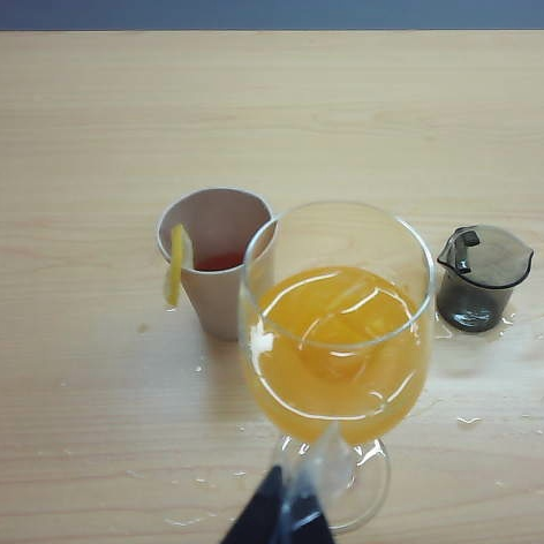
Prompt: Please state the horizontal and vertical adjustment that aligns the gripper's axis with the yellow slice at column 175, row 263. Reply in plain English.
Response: The gripper should go 8.6 centimetres left and 5.9 centimetres down.

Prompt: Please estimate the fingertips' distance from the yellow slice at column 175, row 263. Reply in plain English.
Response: I'd put it at 22.8 centimetres.

